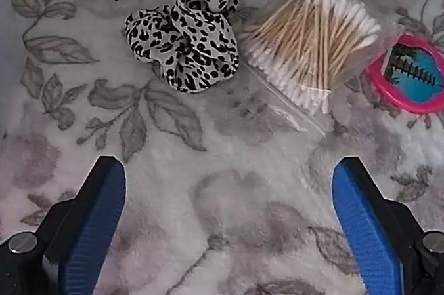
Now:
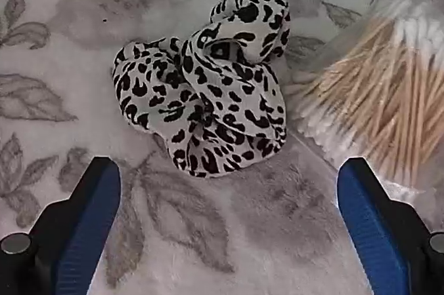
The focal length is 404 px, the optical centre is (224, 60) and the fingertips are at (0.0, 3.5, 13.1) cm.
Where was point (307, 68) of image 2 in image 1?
[254, 22]
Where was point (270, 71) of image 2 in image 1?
[225, 17]
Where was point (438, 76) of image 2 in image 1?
[337, 20]
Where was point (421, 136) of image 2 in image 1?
[328, 60]
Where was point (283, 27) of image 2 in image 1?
out of view
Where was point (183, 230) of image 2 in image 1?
[173, 125]
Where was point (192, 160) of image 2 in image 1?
[178, 80]
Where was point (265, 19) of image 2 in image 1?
out of view
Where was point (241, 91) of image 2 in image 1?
[207, 29]
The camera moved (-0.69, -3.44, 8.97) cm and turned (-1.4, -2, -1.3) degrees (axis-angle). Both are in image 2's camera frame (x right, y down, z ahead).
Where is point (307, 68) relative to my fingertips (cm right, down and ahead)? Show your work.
Match in image 1: (254, 22)
Lens distortion: small
Without the rotation = (254, 22) rotated by (1.4, 2, 1.3) degrees = (269, 13)
Disparity in y = 13 - 68 = -55 px
Pixels from centre = 13 - 60 = -47 px
Depth = (focal length * move down - pixels from centre * move ahead) / disparity = (404 * (-3.44) - (-47) * 8.97) / (-55) = (-1389.76 - (-421.59)) / (-55) = -968.17 / (-55) = 17.6 cm
Right of the camera = (x - centre x) * depth / focal length = (307 - 224) * 17.6 / 404 = 3.6 cm
Down from the camera = (y - centre y) * depth / focal length = (68 - 60) * 17.6 / 404 = 0.3 cm
From the fingertips = (right, down, depth) - fingertips = (3.6, 0.3, 17.6) - (0.0, 3.5, 13.1) = (3.6, -3.2, 4.5) cm
Would the fingertips close on that exact spot? no
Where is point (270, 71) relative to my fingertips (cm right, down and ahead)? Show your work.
Match in image 1: (225, 17)
Lens distortion: small
Without the rotation = (225, 17) rotated by (1.4, 2, 1.3) degrees = (240, 7)
Disparity in y = 7 - 71 = -64 px
Pixels from centre = 7 - 60 = -53 px
Depth = (focal length * move down - pixels from centre * move ahead) / disparity = (404 * (-3.44) - (-53) * 8.97) / (-64) = (-1389.76 - (-475.41)) / (-64) = -914.35 / (-64) = 14.3 cm
Right of the camera = (x - centre x) * depth / focal length = (270 - 224) * 14.3 / 404 = 1.6 cm
Down from the camera = (y - centre y) * depth / focal length = (71 - 60) * 14.3 / 404 = 0.4 cm
From the fingertips = (right, down, depth) - fingertips = (1.6, 0.4, 14.3) - (0.0, 3.5, 13.1) = (1.6, -3.1, 1.2) cm
Would the fingertips close on that exact spot? no
